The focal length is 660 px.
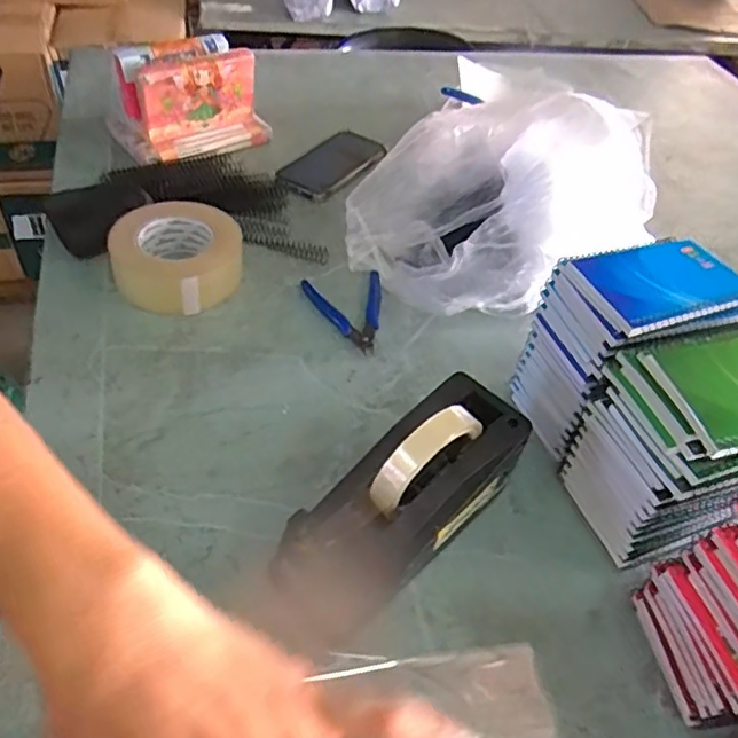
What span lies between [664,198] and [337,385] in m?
0.647

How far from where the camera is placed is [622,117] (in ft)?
2.213

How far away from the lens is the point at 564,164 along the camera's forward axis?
2.294ft

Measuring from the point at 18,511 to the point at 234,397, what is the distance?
0.378m

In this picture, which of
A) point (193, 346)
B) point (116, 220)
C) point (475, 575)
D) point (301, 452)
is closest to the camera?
point (475, 575)

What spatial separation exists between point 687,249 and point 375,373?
0.297 m

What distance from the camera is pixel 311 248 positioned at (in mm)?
774

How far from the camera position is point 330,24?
5.762 feet

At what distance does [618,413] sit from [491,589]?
166 mm

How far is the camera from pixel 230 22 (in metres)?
1.657

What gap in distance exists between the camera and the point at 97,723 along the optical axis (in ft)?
0.640

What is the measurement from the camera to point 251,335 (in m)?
0.653

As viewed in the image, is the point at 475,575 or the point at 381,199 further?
the point at 381,199

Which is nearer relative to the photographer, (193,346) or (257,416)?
(257,416)

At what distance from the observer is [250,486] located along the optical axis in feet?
1.786

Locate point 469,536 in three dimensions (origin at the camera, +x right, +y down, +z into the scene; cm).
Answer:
(8.2, 13.7, 53.5)

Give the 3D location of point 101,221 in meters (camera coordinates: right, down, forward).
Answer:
(-0.296, -0.163, 0.728)

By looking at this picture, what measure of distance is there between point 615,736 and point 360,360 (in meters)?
0.371

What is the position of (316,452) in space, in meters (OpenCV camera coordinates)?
(-0.045, 0.072, 0.574)

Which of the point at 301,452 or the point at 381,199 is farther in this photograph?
the point at 381,199

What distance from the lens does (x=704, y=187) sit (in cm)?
104.7

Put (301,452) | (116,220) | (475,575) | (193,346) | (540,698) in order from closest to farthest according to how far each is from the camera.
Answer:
(540,698)
(475,575)
(301,452)
(193,346)
(116,220)

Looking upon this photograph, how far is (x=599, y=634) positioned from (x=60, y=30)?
73.24 inches
